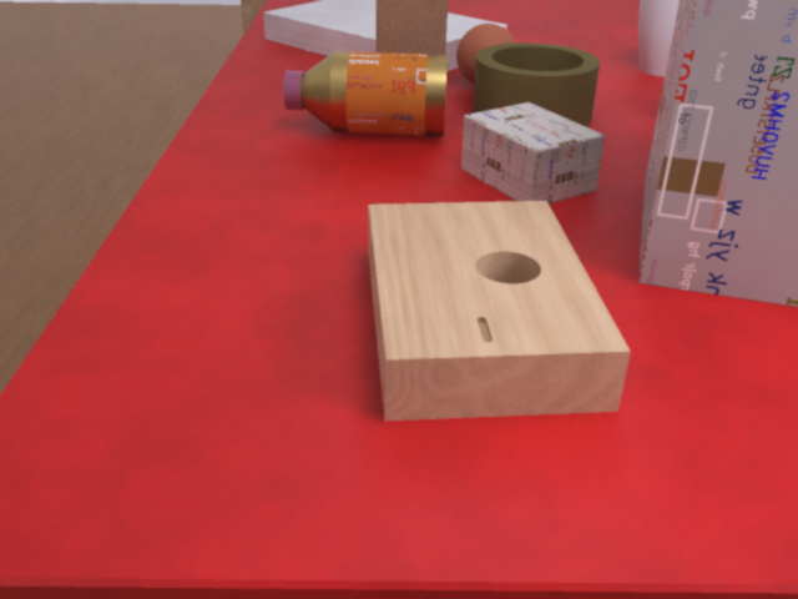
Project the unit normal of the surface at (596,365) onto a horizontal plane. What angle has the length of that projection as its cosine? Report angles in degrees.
0

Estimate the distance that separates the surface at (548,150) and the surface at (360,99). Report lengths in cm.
16.5

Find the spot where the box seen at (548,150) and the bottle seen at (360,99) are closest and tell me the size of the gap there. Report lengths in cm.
4.2

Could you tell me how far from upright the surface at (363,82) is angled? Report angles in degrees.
31

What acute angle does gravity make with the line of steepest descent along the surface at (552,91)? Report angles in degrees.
0

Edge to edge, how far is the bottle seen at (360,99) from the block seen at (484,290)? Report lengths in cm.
16.8

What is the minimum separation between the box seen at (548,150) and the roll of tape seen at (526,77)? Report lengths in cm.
4.4

